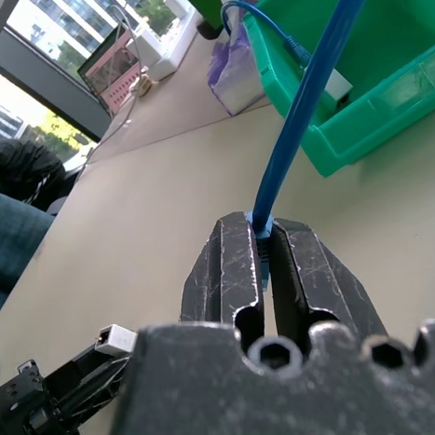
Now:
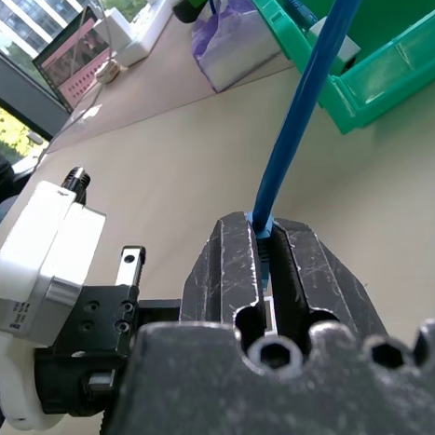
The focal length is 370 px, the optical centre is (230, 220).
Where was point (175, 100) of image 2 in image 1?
[197, 119]
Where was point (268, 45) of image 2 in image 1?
hidden
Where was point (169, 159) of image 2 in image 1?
[187, 182]
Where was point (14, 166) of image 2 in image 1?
[65, 164]
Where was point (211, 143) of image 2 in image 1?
[222, 170]
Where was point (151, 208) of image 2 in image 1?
[168, 229]
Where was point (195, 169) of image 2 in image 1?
[206, 195]
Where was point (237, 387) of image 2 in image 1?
on the gripper
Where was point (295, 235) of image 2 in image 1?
on the gripper
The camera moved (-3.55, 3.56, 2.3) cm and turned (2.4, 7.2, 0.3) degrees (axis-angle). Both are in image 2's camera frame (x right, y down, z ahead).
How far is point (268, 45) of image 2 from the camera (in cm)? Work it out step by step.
In image 1: hidden, so can't triangulate
Depth by eye ≈ 34.2 cm
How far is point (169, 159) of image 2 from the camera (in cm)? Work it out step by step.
In image 1: (187, 182)
Lens distortion: small
Without the rotation = (187, 182) rotated by (-2.4, -7.2, -0.3) degrees = (139, 197)
Parallax in y = 197 - 159 = 38 px
Pixels from centre = 197 - 220 = -23 px
Depth = (focal length * move down - pixels from centre * move ahead) / parallax = (370 * 3.56 - (-23) * 2.3) / 38 = (1317.2 - (-52.9)) / 38 = 1370.1 / 38 = 36.1 cm
